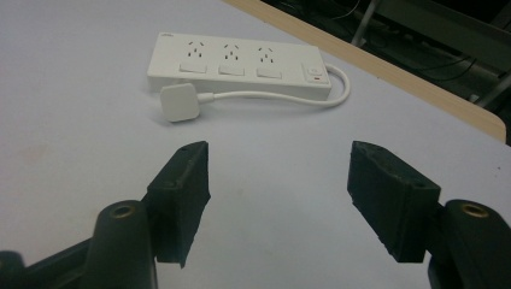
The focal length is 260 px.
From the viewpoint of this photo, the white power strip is 318 millimeters away.
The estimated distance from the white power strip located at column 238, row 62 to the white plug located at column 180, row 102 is 96 millimeters.
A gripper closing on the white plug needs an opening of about 36 millimeters.
